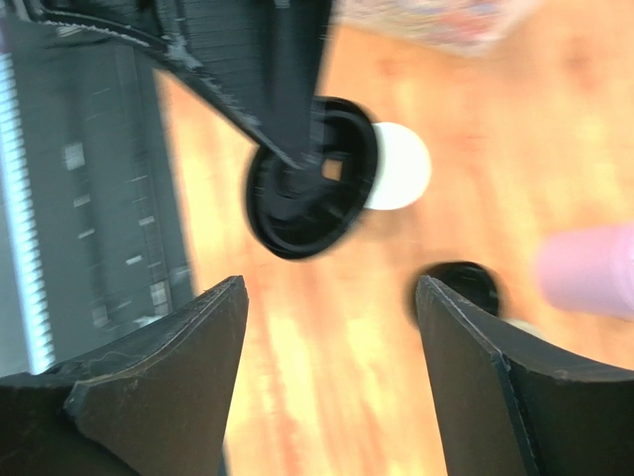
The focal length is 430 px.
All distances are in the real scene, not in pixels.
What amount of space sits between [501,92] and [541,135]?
0.261 feet

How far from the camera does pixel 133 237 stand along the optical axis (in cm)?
47.0

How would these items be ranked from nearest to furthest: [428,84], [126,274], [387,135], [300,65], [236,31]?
[236,31] → [300,65] → [387,135] → [126,274] → [428,84]

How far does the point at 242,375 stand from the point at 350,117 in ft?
1.14

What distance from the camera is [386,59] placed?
1.755ft

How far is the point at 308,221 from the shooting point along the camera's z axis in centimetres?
23.7

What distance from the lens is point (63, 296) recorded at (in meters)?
0.45

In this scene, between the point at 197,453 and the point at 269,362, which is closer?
the point at 197,453

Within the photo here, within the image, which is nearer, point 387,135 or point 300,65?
point 300,65

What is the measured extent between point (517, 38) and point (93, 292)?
617 mm

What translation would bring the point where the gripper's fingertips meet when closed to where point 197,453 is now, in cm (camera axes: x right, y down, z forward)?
(-3.2, 3.2, -5.3)

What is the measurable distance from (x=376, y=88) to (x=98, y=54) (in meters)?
0.32

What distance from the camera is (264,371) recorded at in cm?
47.9

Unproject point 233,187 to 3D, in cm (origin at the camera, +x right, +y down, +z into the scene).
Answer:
(-9.5, -5.8, 49.3)

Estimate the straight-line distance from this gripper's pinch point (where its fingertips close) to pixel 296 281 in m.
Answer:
0.35

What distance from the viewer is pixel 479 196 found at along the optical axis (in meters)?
0.54

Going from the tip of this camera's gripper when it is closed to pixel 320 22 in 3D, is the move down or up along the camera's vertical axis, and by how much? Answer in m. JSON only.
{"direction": "up", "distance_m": 0.101}

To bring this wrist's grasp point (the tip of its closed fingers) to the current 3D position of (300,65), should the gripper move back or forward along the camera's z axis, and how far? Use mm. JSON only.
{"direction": "forward", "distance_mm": 22}

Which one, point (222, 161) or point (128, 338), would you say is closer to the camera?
point (128, 338)

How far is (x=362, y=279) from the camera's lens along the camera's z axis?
0.50 m

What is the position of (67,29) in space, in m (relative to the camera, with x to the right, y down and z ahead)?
(-0.275, -0.230, 0.476)

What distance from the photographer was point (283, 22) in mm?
158

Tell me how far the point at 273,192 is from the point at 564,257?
414mm

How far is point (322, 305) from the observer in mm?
495

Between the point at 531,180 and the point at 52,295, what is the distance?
1.910ft

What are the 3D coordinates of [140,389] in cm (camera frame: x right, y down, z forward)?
(-2.9, 2.4, 7.0)

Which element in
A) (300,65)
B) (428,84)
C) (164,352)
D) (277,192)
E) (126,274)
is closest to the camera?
(164,352)
